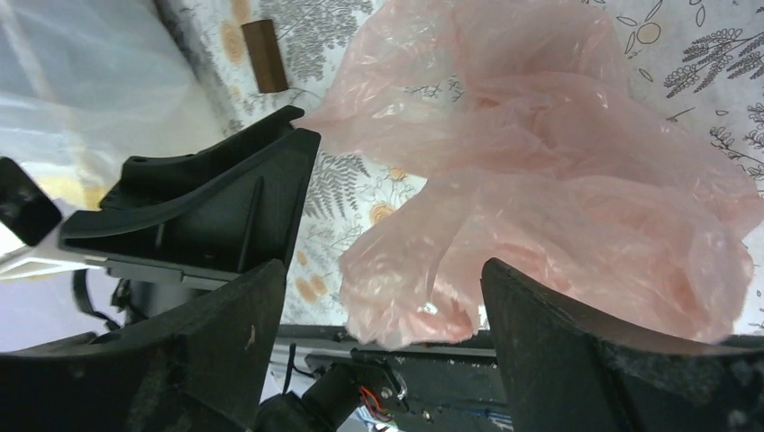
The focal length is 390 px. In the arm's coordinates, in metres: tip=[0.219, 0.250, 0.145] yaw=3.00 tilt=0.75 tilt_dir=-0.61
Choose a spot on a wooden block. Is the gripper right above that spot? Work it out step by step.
Wooden block: pixel (259, 31)
Where the gripper would land: (470, 201)
Error right in the picture: about -0.242 m
Error up in the picture: about 0.056 m
Picture right, in the arm's axes = (cos(yaw), sin(yaw)) = (cos(3.00), sin(3.00)) = (-0.990, 0.141)
Picture up, in the arm's axes = (-sin(yaw), cos(yaw)) = (-0.141, -0.990)
Move = error right * picture right + error up * picture up = -0.242 * (-0.990, 0.141) + 0.056 * (-0.141, -0.990) = (0.232, -0.090) m
Target = tip + move = (0.219, 0.250) + (0.232, -0.090) = (0.451, 0.160) m
Distance to move = sqrt(0.232^2 + (-0.090)^2) = 0.249 m
Lined up (within 0.02 m)? 0.249 >= 0.02, so no
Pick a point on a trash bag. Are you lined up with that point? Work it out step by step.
Trash bag: pixel (577, 191)
Where the gripper would land: (470, 201)
Error right in the picture: about 0.041 m
Error up in the picture: about 0.009 m
Picture right, in the arm's axes = (cos(yaw), sin(yaw)) = (cos(3.00), sin(3.00)) = (-0.990, 0.141)
Picture up, in the arm's axes = (-sin(yaw), cos(yaw)) = (-0.141, -0.990)
Move = error right * picture right + error up * picture up = 0.041 * (-0.990, 0.141) + 0.009 * (-0.141, -0.990) = (-0.042, -0.003) m
Target = tip + move = (0.219, 0.250) + (-0.042, -0.003) = (0.177, 0.247) m
Distance to move = sqrt((-0.042)^2 + (-0.003)^2) = 0.042 m
Lined up (within 0.02 m)? 0.042 >= 0.02, so no
